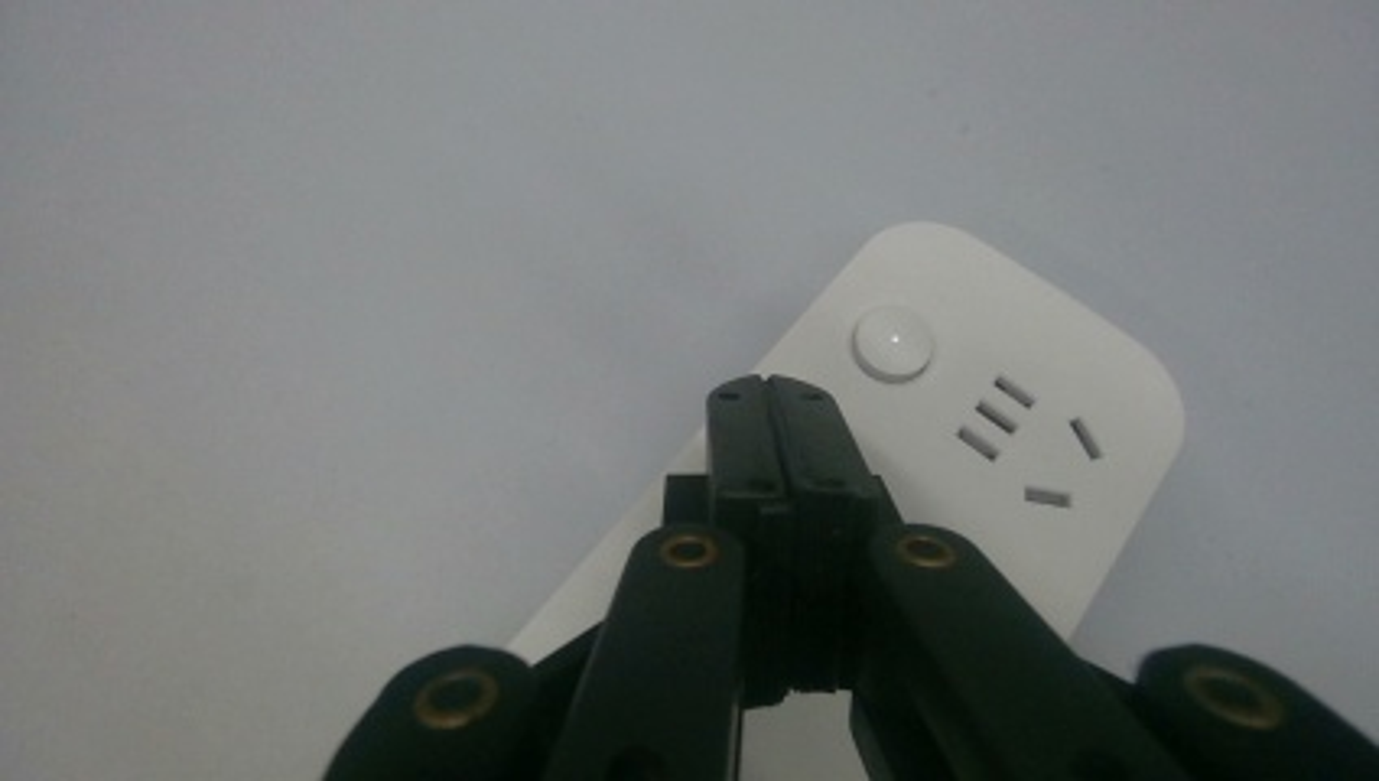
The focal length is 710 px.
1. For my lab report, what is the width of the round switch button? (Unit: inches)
0.6 inches
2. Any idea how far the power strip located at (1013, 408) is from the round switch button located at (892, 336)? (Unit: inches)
1.0 inches
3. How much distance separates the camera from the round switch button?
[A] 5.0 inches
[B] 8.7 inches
[A] 5.0 inches
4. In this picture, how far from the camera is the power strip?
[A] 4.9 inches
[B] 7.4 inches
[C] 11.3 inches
[A] 4.9 inches
